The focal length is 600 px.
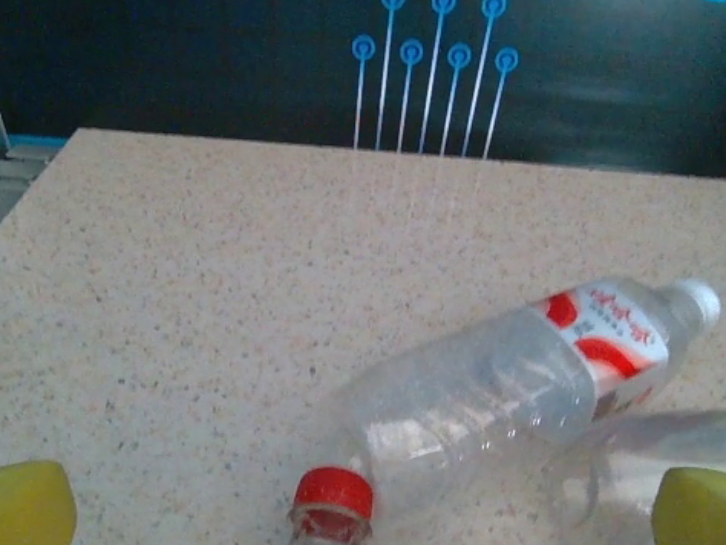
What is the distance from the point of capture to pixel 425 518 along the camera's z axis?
0.262 m

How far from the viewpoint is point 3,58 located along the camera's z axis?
467 millimetres

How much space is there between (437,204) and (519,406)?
0.235m

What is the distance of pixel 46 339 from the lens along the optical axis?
1.053 ft

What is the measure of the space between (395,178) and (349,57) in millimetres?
99

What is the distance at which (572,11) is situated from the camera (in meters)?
0.437

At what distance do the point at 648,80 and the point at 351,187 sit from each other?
9.70 inches

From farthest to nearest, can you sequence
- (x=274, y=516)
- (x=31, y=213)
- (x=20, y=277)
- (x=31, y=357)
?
(x=31, y=213) > (x=20, y=277) > (x=31, y=357) > (x=274, y=516)

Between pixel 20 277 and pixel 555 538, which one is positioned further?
pixel 20 277

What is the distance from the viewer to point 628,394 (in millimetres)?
271

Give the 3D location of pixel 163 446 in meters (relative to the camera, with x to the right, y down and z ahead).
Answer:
(-0.094, 0.082, 0.278)

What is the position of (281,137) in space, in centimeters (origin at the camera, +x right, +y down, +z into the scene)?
(-6.9, -11.5, 50.5)

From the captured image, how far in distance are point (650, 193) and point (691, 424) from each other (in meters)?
0.292

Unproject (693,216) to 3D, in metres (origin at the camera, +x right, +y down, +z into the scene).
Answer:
(0.258, -0.044, 0.469)

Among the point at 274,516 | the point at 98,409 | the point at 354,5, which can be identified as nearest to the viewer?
the point at 274,516

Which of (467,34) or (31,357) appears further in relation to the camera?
(467,34)

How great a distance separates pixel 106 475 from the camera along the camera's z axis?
0.866 ft

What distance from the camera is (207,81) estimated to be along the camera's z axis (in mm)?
475

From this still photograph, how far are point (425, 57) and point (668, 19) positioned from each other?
179 mm

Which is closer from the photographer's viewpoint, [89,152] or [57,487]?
[57,487]

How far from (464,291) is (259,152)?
217 mm

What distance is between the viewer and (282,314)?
0.351m

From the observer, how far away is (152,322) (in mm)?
337
